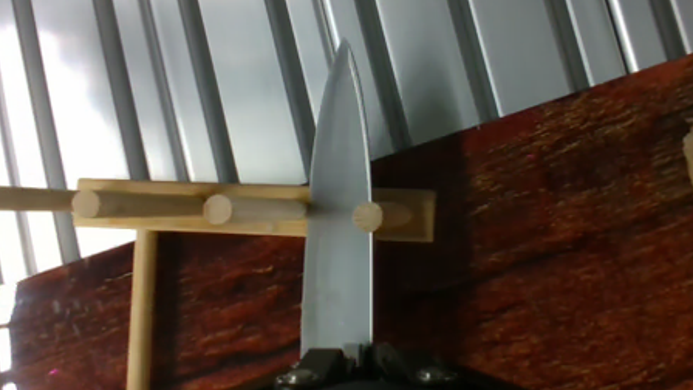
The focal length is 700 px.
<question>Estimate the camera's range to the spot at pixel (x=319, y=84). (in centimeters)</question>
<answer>31.0</answer>
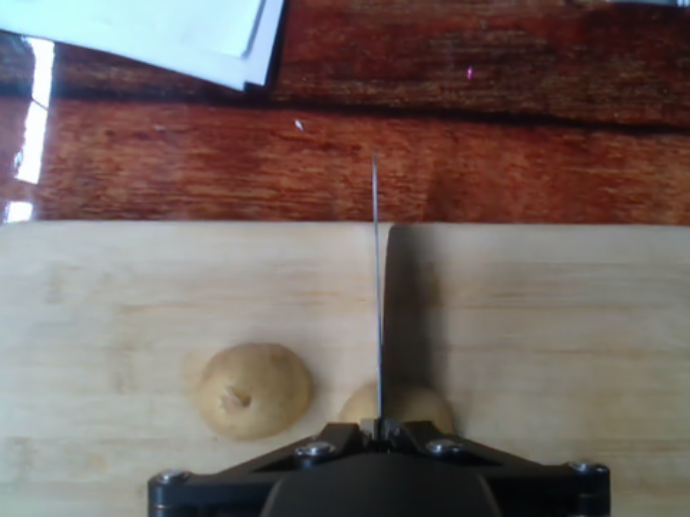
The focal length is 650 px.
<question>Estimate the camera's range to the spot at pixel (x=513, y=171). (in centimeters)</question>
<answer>31.3</answer>
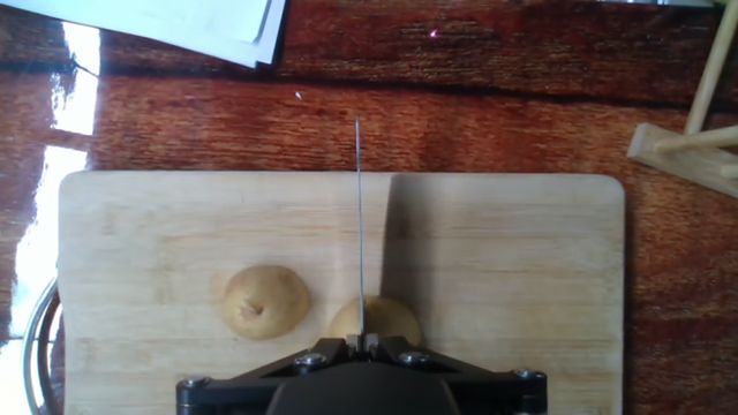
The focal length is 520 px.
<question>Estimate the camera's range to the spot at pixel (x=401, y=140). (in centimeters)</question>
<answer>32.7</answer>
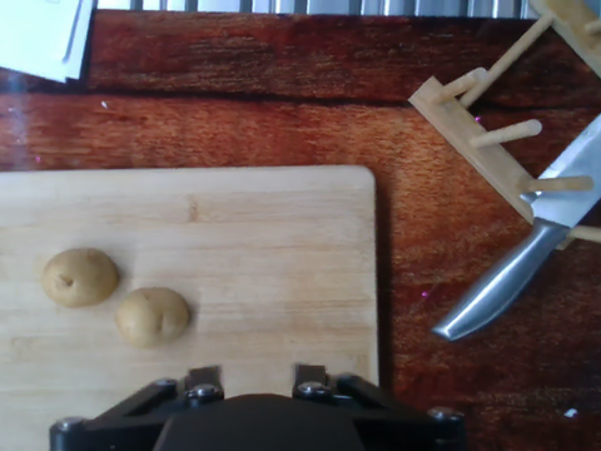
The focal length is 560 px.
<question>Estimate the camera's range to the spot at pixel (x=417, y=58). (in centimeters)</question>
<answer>42.3</answer>
